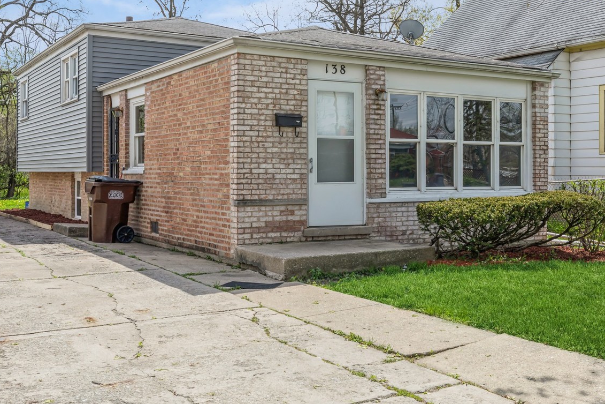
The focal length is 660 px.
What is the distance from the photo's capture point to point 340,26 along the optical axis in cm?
2786

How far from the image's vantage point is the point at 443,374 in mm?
4516

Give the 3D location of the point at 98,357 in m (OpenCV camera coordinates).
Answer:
(-1.50, 1.14, 4.92)

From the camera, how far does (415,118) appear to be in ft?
34.1

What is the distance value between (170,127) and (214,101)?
5.78ft

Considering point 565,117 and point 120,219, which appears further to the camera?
point 565,117

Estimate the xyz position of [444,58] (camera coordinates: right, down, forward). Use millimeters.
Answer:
(2318, -2348, 10616)

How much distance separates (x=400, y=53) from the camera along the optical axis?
10.2 meters

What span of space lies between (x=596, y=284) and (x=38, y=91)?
16.3 meters

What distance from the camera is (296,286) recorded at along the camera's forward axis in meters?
7.54

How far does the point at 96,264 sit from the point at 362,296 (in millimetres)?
4234

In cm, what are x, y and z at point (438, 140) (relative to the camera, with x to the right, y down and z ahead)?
(221, -99, 1060)

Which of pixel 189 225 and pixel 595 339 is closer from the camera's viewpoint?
pixel 595 339

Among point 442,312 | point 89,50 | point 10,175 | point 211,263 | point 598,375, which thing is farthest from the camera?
point 10,175

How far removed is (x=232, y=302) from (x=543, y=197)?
509cm

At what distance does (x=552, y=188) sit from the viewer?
591 inches

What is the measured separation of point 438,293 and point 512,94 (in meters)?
5.69

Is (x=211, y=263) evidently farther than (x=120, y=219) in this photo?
No

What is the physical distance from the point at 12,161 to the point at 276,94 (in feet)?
73.4

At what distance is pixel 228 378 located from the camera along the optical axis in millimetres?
4433

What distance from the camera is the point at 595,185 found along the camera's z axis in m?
11.1

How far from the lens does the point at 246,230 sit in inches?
354

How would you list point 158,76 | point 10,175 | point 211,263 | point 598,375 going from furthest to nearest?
point 10,175 > point 158,76 > point 211,263 > point 598,375
